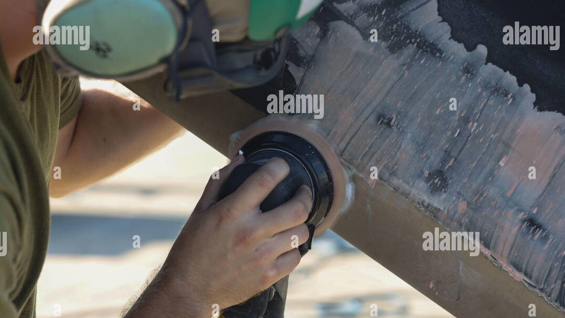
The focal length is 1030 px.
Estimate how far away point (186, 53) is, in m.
0.81
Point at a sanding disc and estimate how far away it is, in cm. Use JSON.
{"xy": [318, 144], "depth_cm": 92.9}
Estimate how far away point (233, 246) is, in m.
0.89
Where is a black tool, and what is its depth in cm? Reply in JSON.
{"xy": [282, 192], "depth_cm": 90.7}
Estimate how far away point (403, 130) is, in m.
0.93
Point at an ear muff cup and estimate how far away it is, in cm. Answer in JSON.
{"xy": [113, 27], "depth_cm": 75.8}
